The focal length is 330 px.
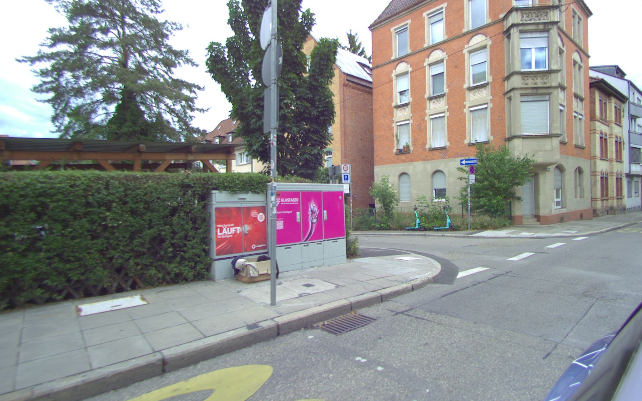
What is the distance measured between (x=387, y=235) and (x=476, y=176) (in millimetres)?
5340

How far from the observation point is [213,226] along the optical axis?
590 centimetres

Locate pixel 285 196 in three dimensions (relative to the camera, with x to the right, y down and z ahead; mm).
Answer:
(-625, 3, 6673)

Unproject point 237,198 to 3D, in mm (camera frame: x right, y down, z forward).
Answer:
(-1465, 31, 6156)

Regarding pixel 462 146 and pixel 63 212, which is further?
pixel 462 146

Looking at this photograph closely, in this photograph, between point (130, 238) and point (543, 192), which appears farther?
point (543, 192)

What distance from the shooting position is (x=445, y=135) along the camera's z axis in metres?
20.8

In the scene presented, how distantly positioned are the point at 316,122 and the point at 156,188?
5129mm

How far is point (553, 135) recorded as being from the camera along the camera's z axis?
55.7ft

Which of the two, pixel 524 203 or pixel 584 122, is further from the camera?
pixel 584 122

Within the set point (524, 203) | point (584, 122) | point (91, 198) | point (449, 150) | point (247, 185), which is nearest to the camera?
point (91, 198)

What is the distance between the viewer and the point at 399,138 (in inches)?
913

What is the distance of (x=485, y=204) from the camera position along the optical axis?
16.8m

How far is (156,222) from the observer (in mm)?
5332

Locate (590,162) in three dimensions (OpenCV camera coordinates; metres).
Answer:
(18.80, -2.25, 22.81)

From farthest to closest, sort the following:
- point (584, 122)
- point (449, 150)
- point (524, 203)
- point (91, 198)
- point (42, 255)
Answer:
point (584, 122) → point (449, 150) → point (524, 203) → point (91, 198) → point (42, 255)

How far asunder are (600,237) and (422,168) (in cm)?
1066

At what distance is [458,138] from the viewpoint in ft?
68.7

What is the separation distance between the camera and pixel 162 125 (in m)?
24.3

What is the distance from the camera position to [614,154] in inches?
1104

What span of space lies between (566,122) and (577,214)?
5530mm

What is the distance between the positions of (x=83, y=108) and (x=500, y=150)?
25.0 m

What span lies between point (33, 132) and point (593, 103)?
1198 inches
